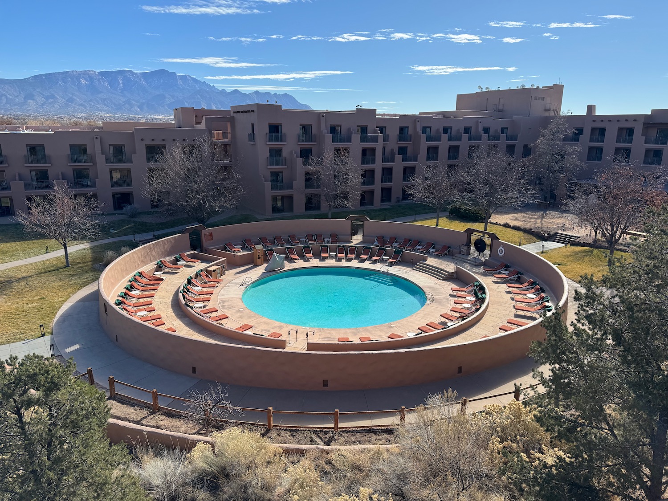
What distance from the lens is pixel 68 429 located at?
918 centimetres

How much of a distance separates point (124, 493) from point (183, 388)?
7.46 m

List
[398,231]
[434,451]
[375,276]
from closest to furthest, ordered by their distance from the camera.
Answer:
1. [434,451]
2. [375,276]
3. [398,231]

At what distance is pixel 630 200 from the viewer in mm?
35125

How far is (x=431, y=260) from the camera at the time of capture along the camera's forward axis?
3139 cm

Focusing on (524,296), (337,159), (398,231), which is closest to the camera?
(524,296)

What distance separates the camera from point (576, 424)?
9648 mm

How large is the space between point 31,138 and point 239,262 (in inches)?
1059

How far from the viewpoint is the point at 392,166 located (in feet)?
166

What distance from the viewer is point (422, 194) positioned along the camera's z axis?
46406 mm

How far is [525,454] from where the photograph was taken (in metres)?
11.9

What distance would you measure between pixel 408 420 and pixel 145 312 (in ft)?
48.9

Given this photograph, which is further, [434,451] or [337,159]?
[337,159]

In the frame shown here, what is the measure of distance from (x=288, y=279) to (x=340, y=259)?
4.74m

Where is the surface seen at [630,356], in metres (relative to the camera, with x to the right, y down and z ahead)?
(5.97, 2.13, 8.79)

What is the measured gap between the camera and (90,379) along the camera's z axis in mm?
16359

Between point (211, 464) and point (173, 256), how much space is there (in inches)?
861

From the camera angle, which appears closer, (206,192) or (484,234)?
(484,234)

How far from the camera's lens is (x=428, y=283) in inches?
1111

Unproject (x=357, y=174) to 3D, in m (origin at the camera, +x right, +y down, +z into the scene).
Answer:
(2.48, -7.91, 45.44)

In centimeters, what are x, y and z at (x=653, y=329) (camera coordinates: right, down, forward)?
(631, 155, 862)

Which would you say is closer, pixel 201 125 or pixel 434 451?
pixel 434 451

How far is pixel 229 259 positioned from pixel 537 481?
25713mm
